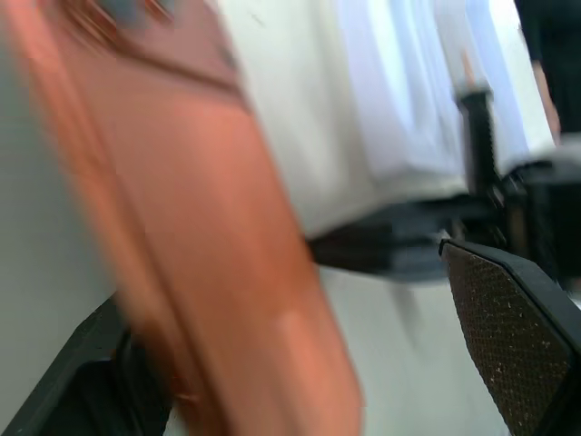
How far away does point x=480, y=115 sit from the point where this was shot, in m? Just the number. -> 0.160
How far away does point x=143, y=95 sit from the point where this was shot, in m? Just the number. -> 0.079
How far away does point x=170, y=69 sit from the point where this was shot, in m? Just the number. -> 0.092
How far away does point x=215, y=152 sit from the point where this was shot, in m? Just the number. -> 0.103
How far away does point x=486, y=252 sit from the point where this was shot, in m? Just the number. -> 0.079
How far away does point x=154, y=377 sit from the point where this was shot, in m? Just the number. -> 0.068
